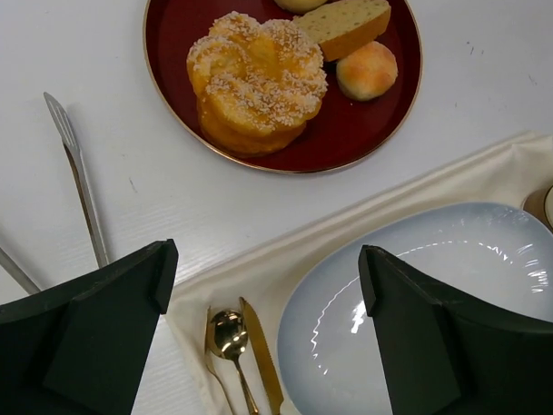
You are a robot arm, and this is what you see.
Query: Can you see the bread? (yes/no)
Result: Yes
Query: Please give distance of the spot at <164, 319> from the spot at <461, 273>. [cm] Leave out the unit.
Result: 30.0
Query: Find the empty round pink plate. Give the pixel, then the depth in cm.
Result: Not in frame
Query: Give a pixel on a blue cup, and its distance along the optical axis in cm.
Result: No blue cup in this image
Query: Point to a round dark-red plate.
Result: <171, 46>
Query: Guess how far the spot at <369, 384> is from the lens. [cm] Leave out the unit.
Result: 33.4
